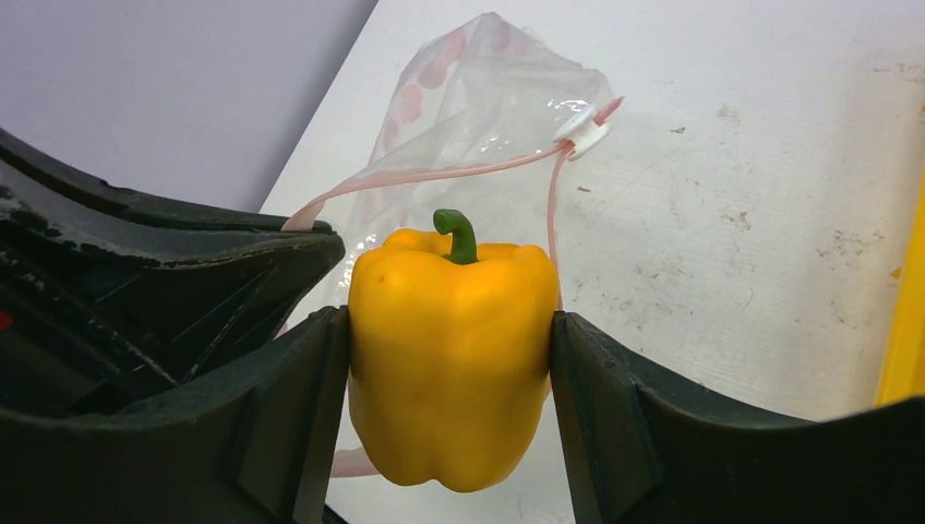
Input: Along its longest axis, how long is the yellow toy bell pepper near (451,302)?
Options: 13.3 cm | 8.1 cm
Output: 8.1 cm
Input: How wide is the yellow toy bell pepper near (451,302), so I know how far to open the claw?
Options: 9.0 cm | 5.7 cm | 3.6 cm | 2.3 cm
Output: 5.7 cm
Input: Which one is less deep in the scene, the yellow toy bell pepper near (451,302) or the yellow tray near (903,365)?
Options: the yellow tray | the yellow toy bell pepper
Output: the yellow toy bell pepper
